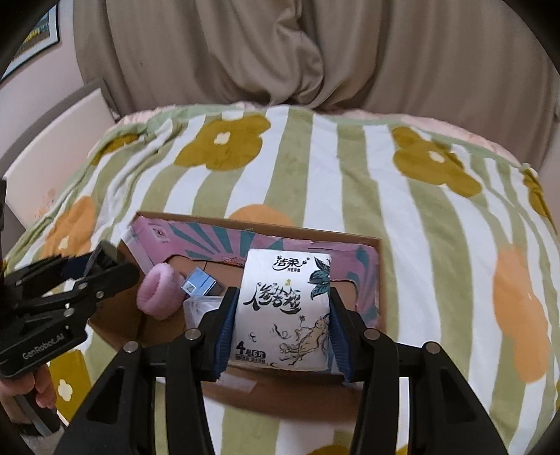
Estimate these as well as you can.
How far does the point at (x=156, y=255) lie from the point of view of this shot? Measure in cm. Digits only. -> 29.4
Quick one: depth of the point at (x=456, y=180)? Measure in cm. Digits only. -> 35.2
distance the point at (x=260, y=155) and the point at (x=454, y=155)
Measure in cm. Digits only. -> 53.8
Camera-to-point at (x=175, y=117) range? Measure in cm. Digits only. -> 60.4
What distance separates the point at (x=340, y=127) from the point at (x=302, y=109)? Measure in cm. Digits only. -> 13.5
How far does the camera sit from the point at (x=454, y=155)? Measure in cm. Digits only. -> 42.0
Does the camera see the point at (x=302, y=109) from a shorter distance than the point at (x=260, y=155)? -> no
